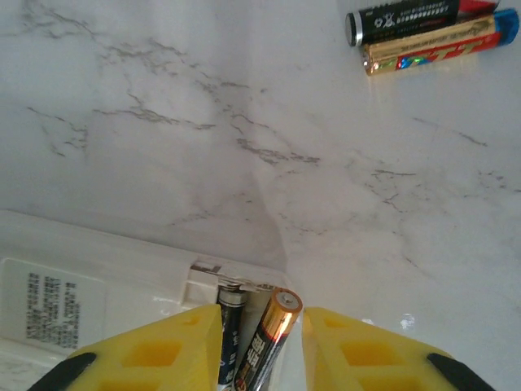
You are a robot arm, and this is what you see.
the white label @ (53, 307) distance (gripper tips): 0.08 metres.
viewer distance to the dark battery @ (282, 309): 0.10 metres.
